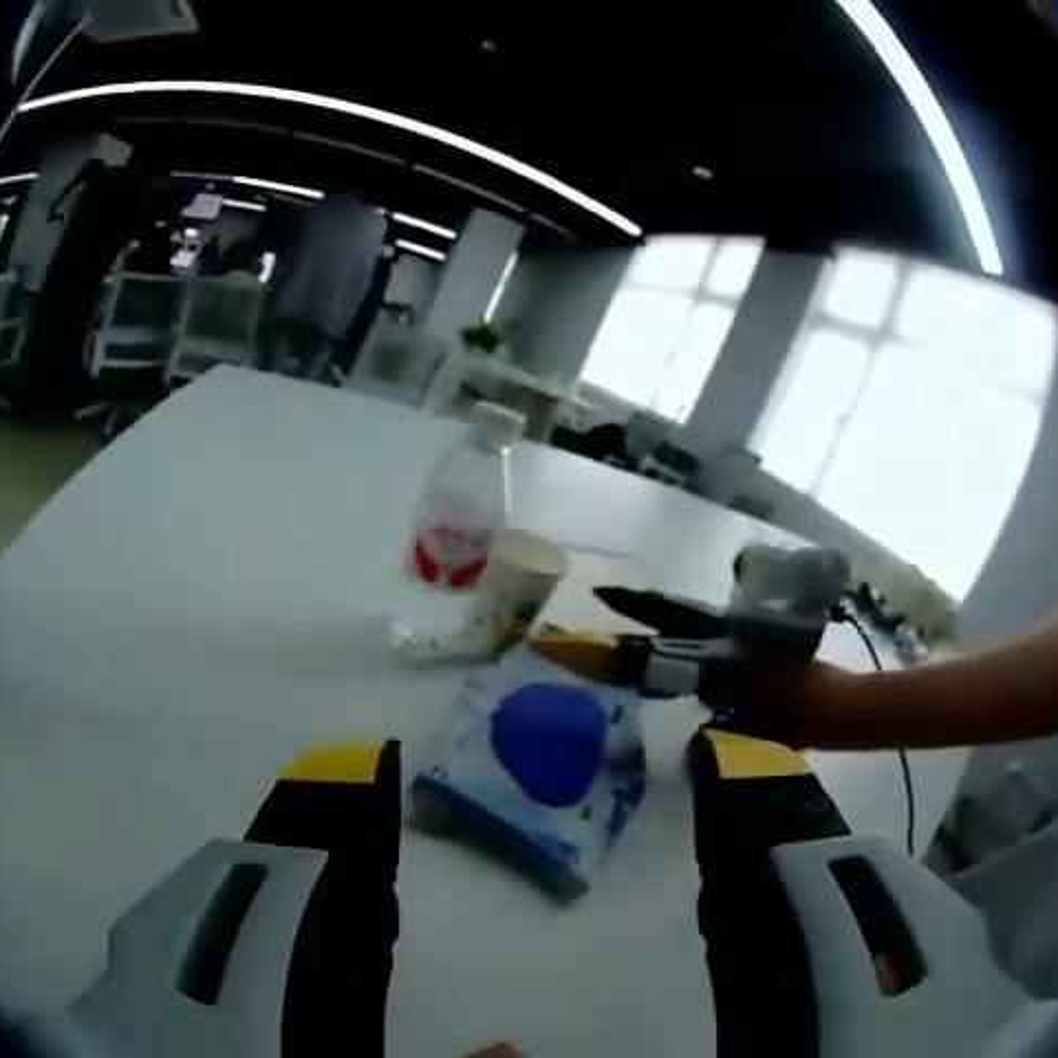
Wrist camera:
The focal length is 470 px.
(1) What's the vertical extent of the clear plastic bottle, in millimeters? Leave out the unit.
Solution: 167
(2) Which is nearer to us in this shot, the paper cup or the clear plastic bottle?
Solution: clear plastic bottle
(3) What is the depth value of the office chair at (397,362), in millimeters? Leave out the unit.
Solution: 2072
